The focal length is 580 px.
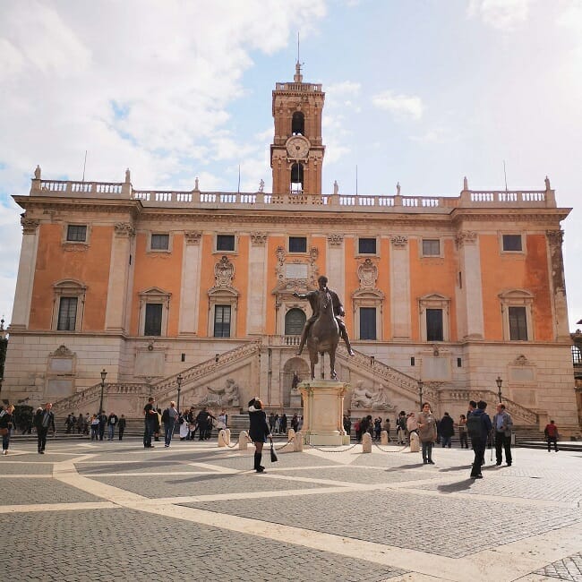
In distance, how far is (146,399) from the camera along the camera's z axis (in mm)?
32250

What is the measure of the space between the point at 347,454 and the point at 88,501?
9.31 meters

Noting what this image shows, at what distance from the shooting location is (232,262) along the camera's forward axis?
127 feet

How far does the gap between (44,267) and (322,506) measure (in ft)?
113

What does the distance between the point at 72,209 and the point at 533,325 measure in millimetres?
30946

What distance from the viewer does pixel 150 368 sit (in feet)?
121

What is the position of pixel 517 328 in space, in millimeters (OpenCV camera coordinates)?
(14563, 2384, 37188)

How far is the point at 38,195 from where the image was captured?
38375mm

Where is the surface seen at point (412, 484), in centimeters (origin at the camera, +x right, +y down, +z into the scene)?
(212, 338, 1012)

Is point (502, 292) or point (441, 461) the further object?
point (502, 292)

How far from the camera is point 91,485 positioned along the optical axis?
9398 millimetres

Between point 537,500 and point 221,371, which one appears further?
point 221,371

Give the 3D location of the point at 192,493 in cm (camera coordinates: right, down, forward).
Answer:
(-145, 300, 857)

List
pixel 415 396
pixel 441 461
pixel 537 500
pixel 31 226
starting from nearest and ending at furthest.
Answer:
pixel 537 500, pixel 441 461, pixel 415 396, pixel 31 226

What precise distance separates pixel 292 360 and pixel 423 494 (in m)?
25.6

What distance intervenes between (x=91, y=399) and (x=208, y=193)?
628 inches

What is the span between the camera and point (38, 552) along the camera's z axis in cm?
518

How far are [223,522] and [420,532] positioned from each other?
216 cm

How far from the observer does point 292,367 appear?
34.6 metres

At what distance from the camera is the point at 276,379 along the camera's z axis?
3334cm

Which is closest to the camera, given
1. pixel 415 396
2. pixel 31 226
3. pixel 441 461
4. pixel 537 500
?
pixel 537 500

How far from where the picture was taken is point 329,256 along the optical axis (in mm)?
39094

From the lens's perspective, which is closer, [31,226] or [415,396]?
[415,396]
